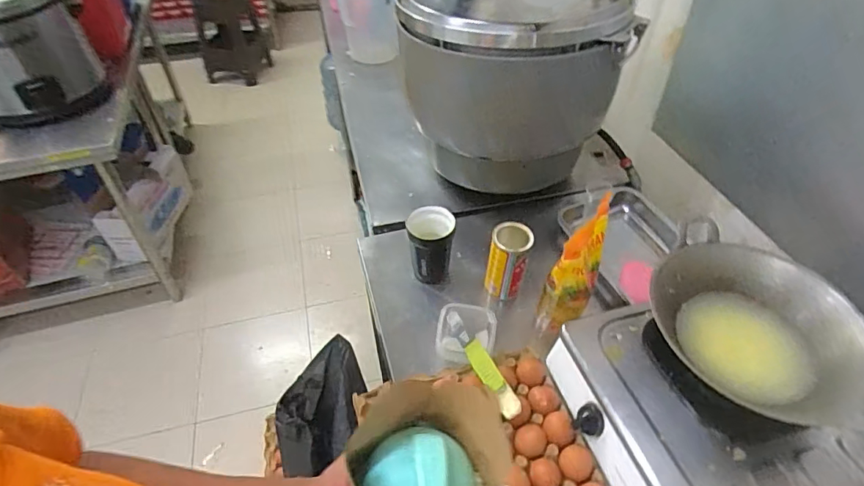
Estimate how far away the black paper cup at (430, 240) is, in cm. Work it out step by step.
Endpoints: (430, 205), (430, 284)
True span ≈ 15.2 cm
Apparent span = 284 - 205 = 79 px
Focal length ≈ 490 px
Depth = focal length × true span / apparent span = 490 × 15.2 / 79 = 94.3 cm
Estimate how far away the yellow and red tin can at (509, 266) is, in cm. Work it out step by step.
Endpoints: (518, 222), (493, 298)
True span ≈ 14.9 cm
Apparent span = √((518 - 493)² + (298 - 222)²) = 80 px
Depth = focal length × true span / apparent span = 490 × 14.9 / 80 = 91.3 cm
